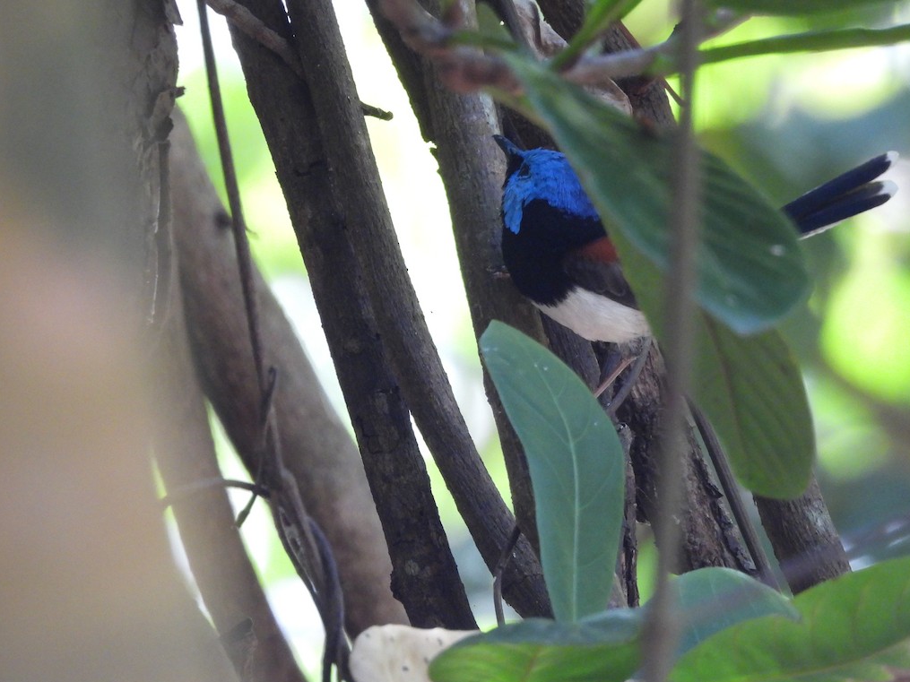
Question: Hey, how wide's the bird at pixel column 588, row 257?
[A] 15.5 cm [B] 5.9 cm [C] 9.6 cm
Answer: B

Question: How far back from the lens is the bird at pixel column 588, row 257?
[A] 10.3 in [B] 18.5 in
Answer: B

